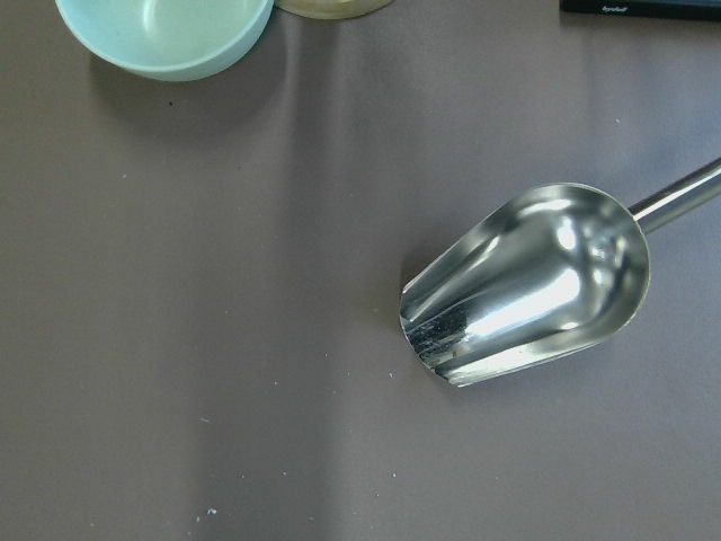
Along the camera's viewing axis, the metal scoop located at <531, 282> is 316 millimeters out.
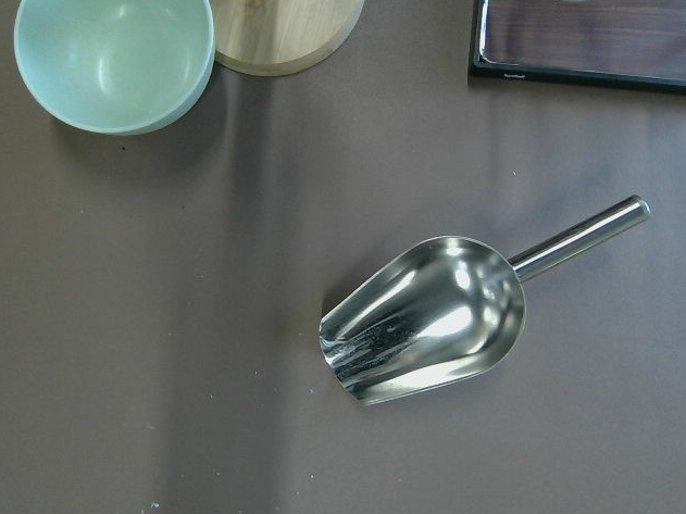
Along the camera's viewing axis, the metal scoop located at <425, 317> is 356 millimeters out.
